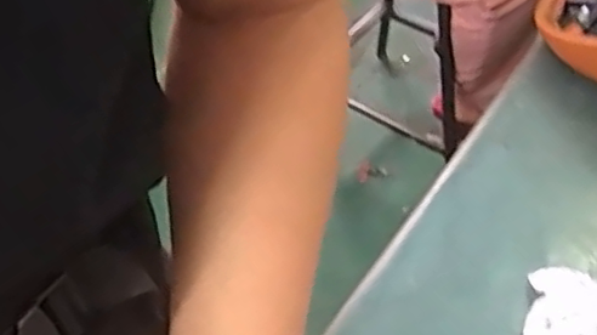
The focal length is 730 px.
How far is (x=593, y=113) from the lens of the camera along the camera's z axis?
74.5cm

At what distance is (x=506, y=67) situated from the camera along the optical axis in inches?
49.51

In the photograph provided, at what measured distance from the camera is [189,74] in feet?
1.117

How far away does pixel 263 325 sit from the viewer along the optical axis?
33.5 cm

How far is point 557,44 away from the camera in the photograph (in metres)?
0.762

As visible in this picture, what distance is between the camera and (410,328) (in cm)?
61.3

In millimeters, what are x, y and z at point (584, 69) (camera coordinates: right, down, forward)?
(296, -101, 750)

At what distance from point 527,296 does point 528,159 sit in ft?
0.511

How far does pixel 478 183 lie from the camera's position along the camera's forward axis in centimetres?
71.4

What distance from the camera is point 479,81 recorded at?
1.335 m

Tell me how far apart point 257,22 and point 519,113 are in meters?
0.473

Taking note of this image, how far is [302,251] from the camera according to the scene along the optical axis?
34.7 centimetres

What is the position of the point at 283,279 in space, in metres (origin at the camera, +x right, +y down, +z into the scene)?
(-0.007, 0.053, 0.342)

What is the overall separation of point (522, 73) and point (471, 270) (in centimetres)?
23.4

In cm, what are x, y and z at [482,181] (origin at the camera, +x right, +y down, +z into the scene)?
(18.2, 1.4, 71.4)
